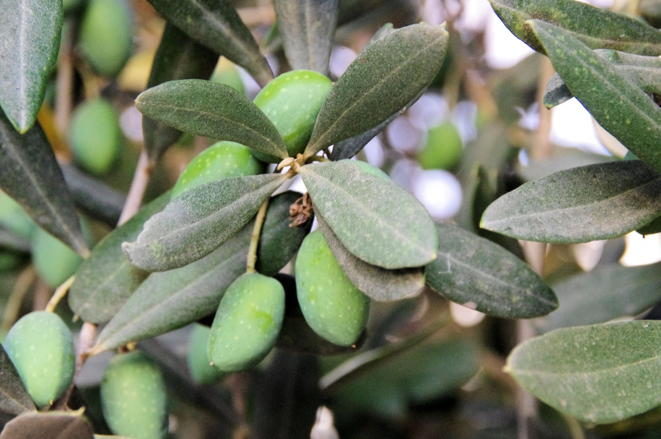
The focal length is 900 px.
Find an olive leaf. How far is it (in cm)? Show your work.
Position in the image: (197, 283)
Opposite edges: (94, 350), (296, 198)
Apparent span = √((296 − 94)² + (350 − 198)²) = 253 px
Real span ≈ 5.2 cm
Distance from the camera = focal length × real span ÷ apparent span = 900 × 5.2 ÷ 253 = 18.5 cm
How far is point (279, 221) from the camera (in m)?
0.182
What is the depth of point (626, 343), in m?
0.167
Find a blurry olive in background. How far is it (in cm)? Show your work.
Position in the image: (95, 136)
Opposite edges: (95, 98), (96, 174)
Apparent span = √((96 − 95)² + (174 − 98)²) = 76 px
Real span ≈ 2.2 cm
Distance from the camera = focal length × real span ÷ apparent span = 900 × 2.2 ÷ 76 = 26.1 cm
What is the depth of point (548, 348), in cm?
16.4
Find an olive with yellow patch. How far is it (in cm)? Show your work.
Position in the image: (328, 293)
Opposite edges: (305, 239), (351, 344)
Apparent span = √((351 − 305)² + (344 − 239)²) = 115 px
Real span ≈ 2.1 cm
Distance from the camera = focal length × real span ÷ apparent span = 900 × 2.1 ÷ 115 = 16.4 cm
